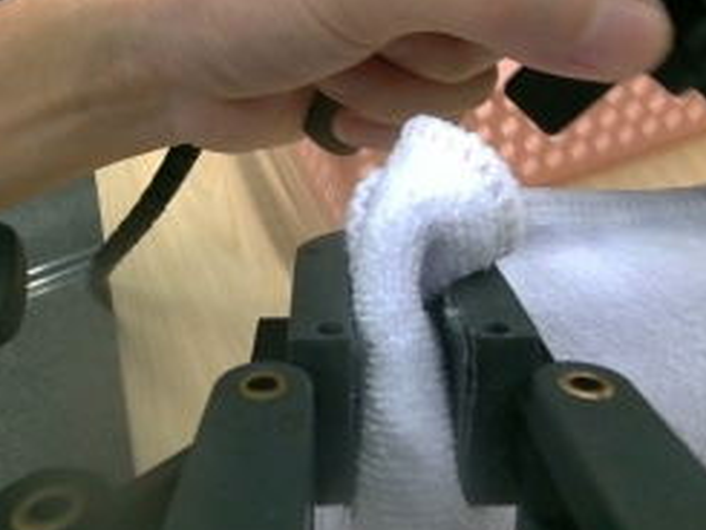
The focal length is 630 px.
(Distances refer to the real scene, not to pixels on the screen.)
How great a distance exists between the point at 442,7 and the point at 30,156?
125mm

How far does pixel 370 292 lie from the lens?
8.8cm

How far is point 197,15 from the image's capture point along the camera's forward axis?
136 mm

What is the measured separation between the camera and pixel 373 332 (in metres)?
0.09

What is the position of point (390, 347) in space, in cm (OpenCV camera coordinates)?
(0.5, 1.1, 8.5)

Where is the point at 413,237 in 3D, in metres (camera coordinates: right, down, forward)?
(0.008, -0.004, 0.088)

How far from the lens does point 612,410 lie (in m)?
0.07

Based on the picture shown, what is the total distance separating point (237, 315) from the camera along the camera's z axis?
0.32 meters

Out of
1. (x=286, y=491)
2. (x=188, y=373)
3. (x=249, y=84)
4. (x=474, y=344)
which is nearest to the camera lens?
(x=286, y=491)

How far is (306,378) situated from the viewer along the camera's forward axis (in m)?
0.07

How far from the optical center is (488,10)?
114mm

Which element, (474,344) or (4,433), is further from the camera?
(4,433)

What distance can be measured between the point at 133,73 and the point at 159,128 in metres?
0.02

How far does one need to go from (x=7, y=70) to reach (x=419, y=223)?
0.430ft

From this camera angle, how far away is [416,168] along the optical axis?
90 millimetres

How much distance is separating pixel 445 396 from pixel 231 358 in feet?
0.75

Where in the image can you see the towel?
(425, 277)

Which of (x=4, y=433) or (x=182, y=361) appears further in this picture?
(x=4, y=433)
